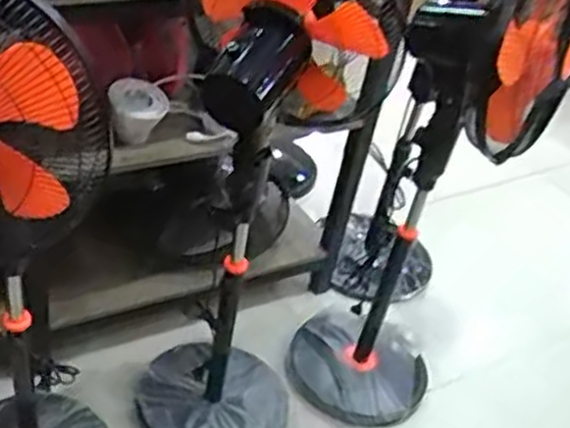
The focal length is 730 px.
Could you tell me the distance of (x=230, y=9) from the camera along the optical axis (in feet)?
3.861

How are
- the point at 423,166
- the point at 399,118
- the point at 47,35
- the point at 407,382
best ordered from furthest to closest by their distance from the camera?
the point at 399,118 > the point at 407,382 > the point at 423,166 > the point at 47,35

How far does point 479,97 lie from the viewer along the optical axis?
50.56 inches

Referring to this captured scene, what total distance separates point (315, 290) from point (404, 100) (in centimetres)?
54.9

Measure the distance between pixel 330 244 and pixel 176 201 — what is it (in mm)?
433

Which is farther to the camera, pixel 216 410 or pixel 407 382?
pixel 407 382

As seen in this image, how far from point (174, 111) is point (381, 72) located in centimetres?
44.5

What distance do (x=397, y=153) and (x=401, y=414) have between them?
2.301 ft

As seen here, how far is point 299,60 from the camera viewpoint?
1.184 metres

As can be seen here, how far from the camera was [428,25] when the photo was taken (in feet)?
4.518

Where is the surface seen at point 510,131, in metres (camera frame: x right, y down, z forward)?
(0.375, -0.136, 1.291)

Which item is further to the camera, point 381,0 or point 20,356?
point 20,356

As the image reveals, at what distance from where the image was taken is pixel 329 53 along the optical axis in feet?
5.218

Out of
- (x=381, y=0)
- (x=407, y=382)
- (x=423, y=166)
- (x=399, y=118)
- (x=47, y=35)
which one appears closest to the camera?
(x=47, y=35)

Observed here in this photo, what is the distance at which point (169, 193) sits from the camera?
195.7 cm

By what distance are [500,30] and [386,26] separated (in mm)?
204

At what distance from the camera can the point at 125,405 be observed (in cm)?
154.8

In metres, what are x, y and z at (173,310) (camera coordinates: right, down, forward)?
(-0.229, 0.198, 1.472)

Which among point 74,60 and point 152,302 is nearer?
point 74,60

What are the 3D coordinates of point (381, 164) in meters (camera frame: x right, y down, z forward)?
(0.263, -0.134, 2.085)

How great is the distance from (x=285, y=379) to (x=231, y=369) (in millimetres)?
231

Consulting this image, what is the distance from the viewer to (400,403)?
5.542 ft

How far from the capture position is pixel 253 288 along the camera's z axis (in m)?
2.056
